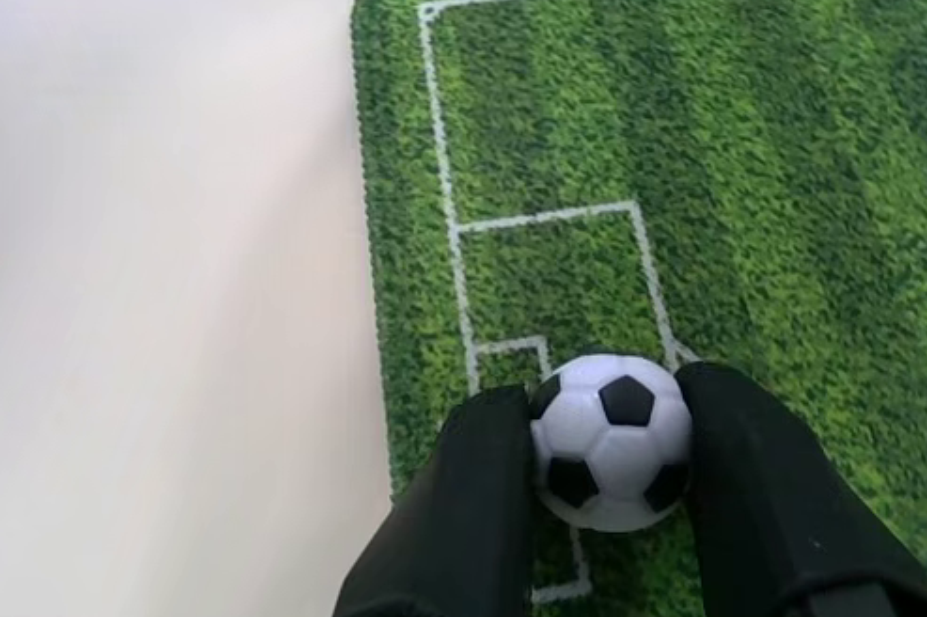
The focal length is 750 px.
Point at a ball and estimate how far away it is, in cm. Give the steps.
Location: (610, 414)
Endpoints: (612, 356), (612, 531)
Apparent span = 531 − 356 = 175 px
Actual span ≈ 2.1 cm
Depth = focal length × actual span / apparent span = 750 × 2.1 / 175 = 9.0 cm
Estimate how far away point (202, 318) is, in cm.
11.7
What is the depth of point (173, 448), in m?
0.11
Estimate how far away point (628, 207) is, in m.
0.12
